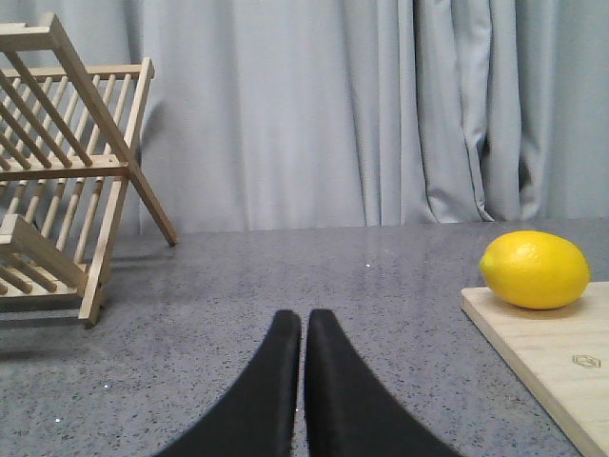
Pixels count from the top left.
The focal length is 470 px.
1. What is the depth value of pixel column 458, row 321 (mm)?
423 millimetres.
2. What's the distance between pixel column 463, row 145 and pixel column 540, row 426 (mm)?
516 millimetres.
3. How far is pixel column 524, row 246 away from pixel column 599, row 27 (mm)?
559 millimetres.
4. Can you see whether pixel column 524, row 246 or pixel column 463, row 145 is farther from the camera?
Pixel column 463, row 145.
5. Guess how far pixel column 417, row 320 is from the lens. Report lengths in mm.
429 millimetres.
